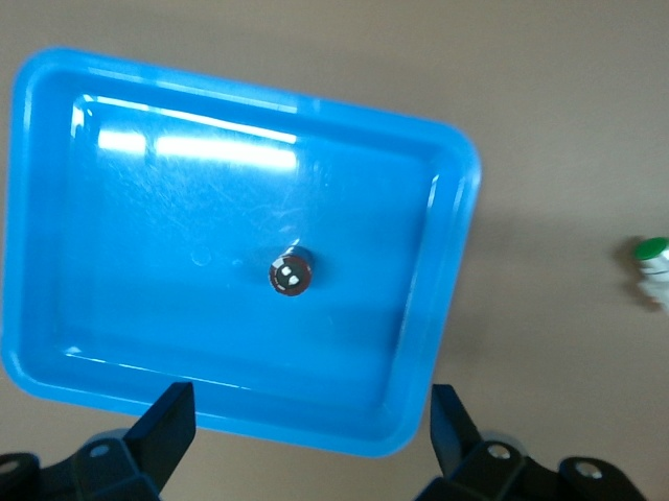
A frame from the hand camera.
Q: Before the grasp: does the blue tray fit within a 10 centimetres grip aperture? (Y/N)
A: N
Q: How far from the camera would you say the blue tray is in cm? Roughly is fine. Say it as you would aloud.
A: Thirty-two centimetres
